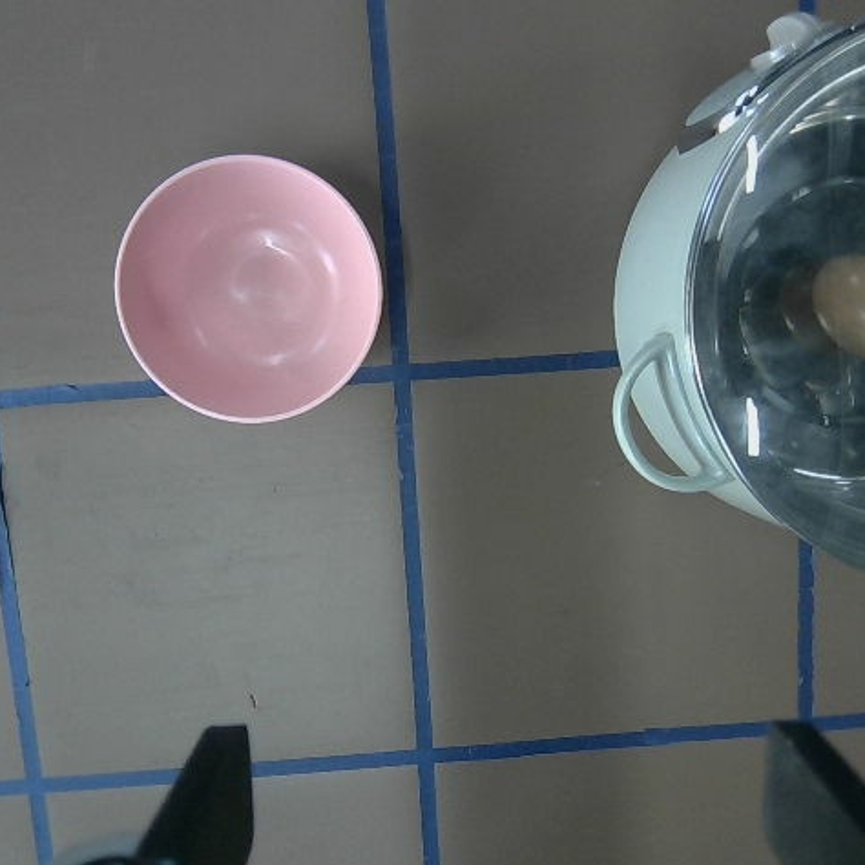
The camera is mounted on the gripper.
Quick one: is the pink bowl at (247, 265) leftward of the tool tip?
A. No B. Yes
B.
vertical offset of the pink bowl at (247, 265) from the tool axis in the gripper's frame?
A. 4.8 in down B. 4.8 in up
B.
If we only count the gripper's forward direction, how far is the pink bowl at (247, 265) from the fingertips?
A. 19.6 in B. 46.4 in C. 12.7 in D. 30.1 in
C.
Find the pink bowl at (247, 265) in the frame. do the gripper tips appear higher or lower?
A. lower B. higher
A.
